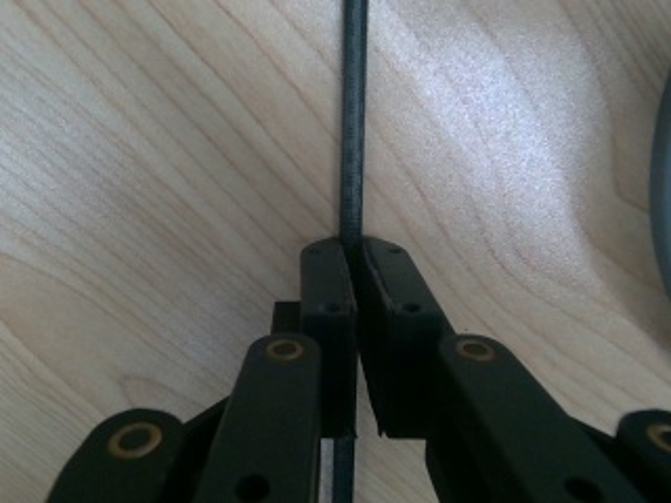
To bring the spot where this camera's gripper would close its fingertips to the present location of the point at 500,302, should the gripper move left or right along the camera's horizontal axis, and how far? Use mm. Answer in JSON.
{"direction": "right", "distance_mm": 37}

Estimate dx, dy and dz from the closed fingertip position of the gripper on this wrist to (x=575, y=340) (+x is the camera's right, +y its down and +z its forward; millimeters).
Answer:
(56, 13, 2)

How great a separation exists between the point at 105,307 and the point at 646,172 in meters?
0.13

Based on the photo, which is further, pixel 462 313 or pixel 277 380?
pixel 462 313

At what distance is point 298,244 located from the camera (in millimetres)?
106

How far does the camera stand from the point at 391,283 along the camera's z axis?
7.8 centimetres

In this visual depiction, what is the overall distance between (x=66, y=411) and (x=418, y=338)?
102 mm

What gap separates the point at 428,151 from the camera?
0.330 ft

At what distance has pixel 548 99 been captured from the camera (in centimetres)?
9.8

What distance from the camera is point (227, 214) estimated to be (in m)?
0.10

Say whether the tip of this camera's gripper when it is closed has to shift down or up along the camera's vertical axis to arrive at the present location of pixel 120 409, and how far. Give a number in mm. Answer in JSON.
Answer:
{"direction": "down", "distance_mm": 34}

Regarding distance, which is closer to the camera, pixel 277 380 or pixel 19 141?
pixel 277 380

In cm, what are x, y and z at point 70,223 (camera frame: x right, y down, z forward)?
(-6.3, -0.7, 10.3)

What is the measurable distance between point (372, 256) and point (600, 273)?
0.06 m

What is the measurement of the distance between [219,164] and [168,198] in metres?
0.01

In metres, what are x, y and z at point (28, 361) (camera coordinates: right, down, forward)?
(-0.081, 0.029, 0.114)

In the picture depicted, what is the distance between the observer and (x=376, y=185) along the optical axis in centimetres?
10.2

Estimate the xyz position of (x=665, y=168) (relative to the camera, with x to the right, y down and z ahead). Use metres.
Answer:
(0.070, -0.018, 0.100)

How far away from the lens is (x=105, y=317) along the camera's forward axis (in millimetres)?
111

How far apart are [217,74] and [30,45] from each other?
40 mm

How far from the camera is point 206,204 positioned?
0.10 m

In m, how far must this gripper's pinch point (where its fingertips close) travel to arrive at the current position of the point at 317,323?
0.04

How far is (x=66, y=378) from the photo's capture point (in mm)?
116

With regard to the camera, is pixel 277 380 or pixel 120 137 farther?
pixel 120 137

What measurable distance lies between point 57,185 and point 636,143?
129 mm
